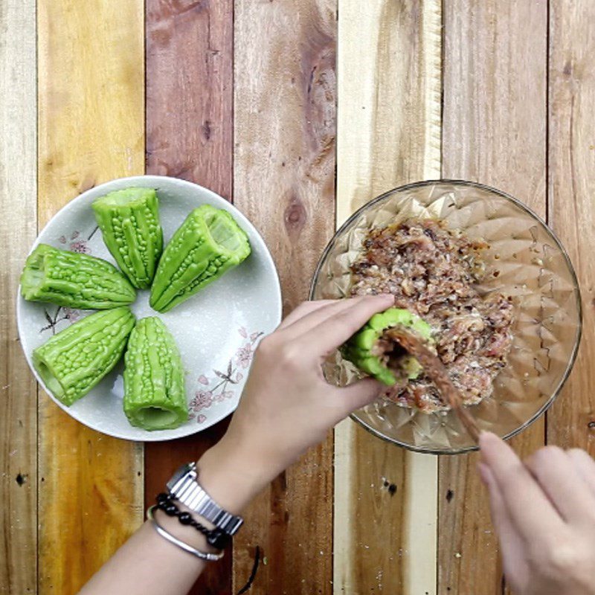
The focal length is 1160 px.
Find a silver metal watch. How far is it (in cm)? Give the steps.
Location: (201, 500)
Edges: (173, 474), (236, 532)
Size in pixels = sqrt((236 - 173)^2 + (532 - 474)^2) = 86 px
Actual size ≈ 5.7 cm
Depth = focal length * actual size / size in pixels = 1160 * 5.7 / 86 = 76.9 cm
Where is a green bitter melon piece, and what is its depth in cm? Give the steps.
Location: (73, 280)
Edges: (24, 269), (135, 293)
Size in pixels = sqrt((135 - 24)^2 + (293 - 269)^2) = 114 px
Actual size ≈ 8.9 cm
Depth = focal length * actual size / size in pixels = 1160 * 8.9 / 114 = 90.6 cm
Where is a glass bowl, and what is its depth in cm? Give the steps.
Location: (518, 278)
Edges: (439, 182), (509, 436)
Size in pixels = sqrt((509 - 439)^2 + (436 - 182)^2) = 263 px
Actual size ≈ 19.6 cm
Depth = focal length * actual size / size in pixels = 1160 * 19.6 / 263 = 86.4 cm
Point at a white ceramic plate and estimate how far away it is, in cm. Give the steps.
Location: (190, 323)
Edges: (59, 211), (242, 385)
Size in pixels = sqrt((242 - 59)^2 + (385 - 211)^2) = 253 px
Actual size ≈ 20.3 cm
Depth = focal length * actual size / size in pixels = 1160 * 20.3 / 253 = 93.1 cm
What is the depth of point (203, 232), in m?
0.88
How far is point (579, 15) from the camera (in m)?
0.94
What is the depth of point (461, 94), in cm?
94.7
